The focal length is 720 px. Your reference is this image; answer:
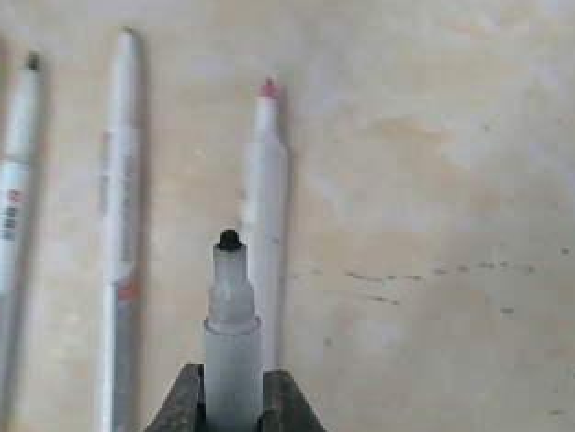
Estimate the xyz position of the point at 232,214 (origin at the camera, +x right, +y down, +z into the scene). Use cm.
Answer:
(-1.6, 0.0, 20.9)

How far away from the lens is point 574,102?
0.642 ft

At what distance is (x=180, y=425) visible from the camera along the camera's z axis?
0.108m

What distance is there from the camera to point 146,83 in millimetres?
222

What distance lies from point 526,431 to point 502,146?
0.075m

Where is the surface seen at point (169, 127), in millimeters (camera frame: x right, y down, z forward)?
(-35, -26, 218)

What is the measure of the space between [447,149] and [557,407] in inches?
2.90

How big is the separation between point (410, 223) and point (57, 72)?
0.119m

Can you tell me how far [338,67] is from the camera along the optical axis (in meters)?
0.210

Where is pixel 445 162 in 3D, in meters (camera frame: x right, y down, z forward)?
(0.043, -0.014, 0.200)

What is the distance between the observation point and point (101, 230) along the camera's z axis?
0.216 meters

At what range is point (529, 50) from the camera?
0.200m

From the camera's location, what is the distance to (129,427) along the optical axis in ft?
0.665

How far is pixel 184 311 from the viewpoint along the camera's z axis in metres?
0.207

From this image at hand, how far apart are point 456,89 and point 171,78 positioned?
83 mm

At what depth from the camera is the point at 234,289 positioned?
0.106 metres

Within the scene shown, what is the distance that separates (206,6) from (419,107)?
71 millimetres

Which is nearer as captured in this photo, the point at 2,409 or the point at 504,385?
the point at 504,385

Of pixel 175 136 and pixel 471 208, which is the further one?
pixel 175 136

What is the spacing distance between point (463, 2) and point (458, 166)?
0.046 meters
